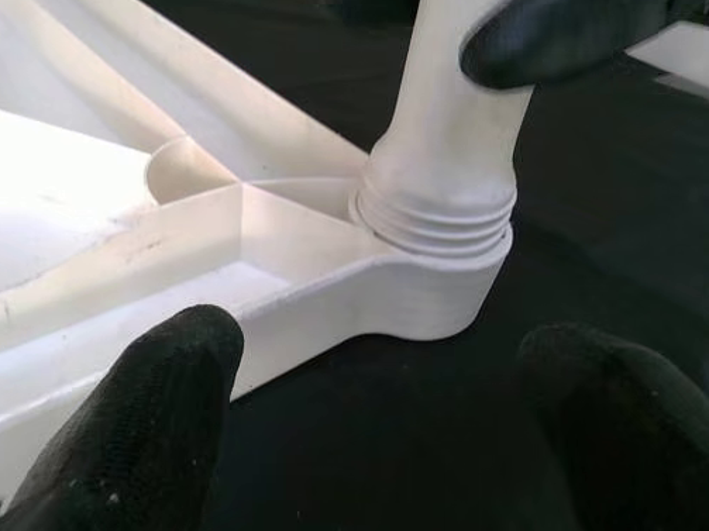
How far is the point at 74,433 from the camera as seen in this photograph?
6.5 centimetres

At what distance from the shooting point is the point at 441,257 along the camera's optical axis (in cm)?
22.1

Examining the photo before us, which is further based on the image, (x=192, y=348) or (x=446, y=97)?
(x=446, y=97)

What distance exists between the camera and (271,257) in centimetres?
23.6

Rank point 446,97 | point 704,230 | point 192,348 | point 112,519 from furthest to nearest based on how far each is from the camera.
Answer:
point 704,230 > point 446,97 > point 192,348 > point 112,519

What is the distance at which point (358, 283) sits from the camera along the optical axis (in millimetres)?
212

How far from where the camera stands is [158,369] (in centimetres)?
7.6

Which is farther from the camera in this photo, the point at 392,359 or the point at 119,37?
the point at 119,37

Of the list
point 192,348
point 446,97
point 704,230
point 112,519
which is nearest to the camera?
point 112,519

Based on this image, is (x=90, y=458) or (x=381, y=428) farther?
(x=381, y=428)

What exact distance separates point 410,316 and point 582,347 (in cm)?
14.7

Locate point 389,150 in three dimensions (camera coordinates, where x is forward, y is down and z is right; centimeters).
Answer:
(21.0, -4.2, 1.3)

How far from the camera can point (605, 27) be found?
0.431ft

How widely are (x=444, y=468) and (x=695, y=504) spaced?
0.147m

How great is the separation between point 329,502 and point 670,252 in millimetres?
255

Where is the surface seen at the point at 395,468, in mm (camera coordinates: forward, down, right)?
(198, 69, 14)

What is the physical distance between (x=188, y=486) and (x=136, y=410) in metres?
0.013

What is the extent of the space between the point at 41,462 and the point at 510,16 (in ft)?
0.409

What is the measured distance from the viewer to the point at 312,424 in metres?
0.203

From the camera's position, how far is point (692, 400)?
2.82 inches

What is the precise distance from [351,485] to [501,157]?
12.2 cm

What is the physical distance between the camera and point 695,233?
35.5 cm

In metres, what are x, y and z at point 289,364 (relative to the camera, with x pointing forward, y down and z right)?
(0.215, 0.036, -0.024)
